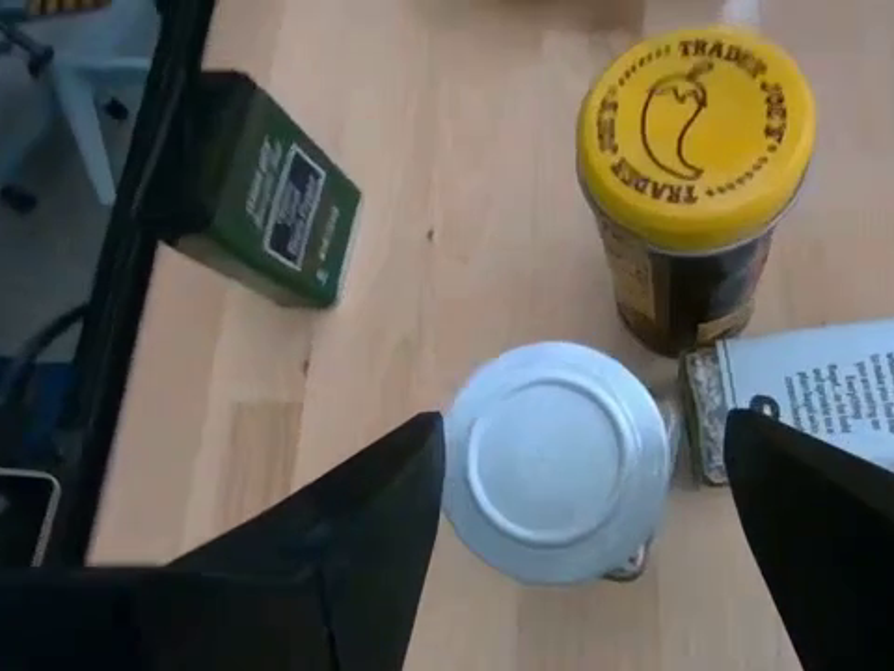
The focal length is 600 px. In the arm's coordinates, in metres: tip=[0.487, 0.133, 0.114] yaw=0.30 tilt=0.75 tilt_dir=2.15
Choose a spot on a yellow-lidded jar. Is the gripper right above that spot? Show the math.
Yellow-lidded jar: pixel (695, 178)
Spot straight below the gripper: (593, 437)
Error right in the image ≈ 0.024 m
Error up in the image ≈ 0.050 m
Image right, in the arm's axes = (cos(yaw), sin(yaw)) = (cos(0.30), sin(0.30)) = (0.955, 0.296)
Image up, in the arm's axes = (-sin(yaw), cos(yaw)) = (-0.296, 0.955)
Move = error right × image right + error up × image up = 0.024 × (0.955, 0.296) + 0.050 × (-0.296, 0.955) = (0.008, 0.055) m
Target = tip + move = (0.487, 0.133) + (0.008, 0.055) = (0.495, 0.188) m
Length of the move = √(0.008² + 0.055²) = 0.056 m
Lined up (within 0.02 m)? 0.056 ≥ 0.02, so no
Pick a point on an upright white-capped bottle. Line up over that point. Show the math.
Upright white-capped bottle: pixel (561, 457)
Spot straight below the gripper: (593, 437)
Error right in the image ≈ -0.006 m
Error up in the image ≈ -0.003 m
Image right, in the arm's axes = (cos(yaw), sin(yaw)) = (cos(0.30), sin(0.30)) = (0.955, 0.296)
Image up, in the arm's axes = (-sin(yaw), cos(yaw)) = (-0.296, 0.955)
Move = error right × image right + error up × image up = -0.006 × (0.955, 0.296) + (-0.003) × (-0.296, 0.955) = (-0.005, -0.005) m
Target = tip + move = (0.487, 0.133) + (-0.005, -0.005) = (0.482, 0.128) m
Length of the move = √((-0.005)² + (-0.005)²) = 0.007 m
Lined up before the move (within 0.02 m)? 0.007 < 0.02, so yes
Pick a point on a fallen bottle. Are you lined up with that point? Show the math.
Fallen bottle: pixel (893, 394)
Spot straight below the gripper: (593, 437)
Error right in the image ≈ 0.072 m
Error up in the image ≈ 0.020 m
Image right, in the arm's axes = (cos(yaw), sin(yaw)) = (cos(0.30), sin(0.30)) = (0.955, 0.296)
Image up, in the arm's axes = (-sin(yaw), cos(yaw)) = (-0.296, 0.955)
Move = error right × image right + error up × image up = 0.072 × (0.955, 0.296) + 0.020 × (-0.296, 0.955) = (0.063, 0.040) m
Target = tip + move = (0.487, 0.133) + (0.063, 0.040) = (0.550, 0.173) m
Length of the move = √(0.063² + 0.040²) = 0.075 m
Lined up (within 0.02 m)? 0.075 ≥ 0.02, so no
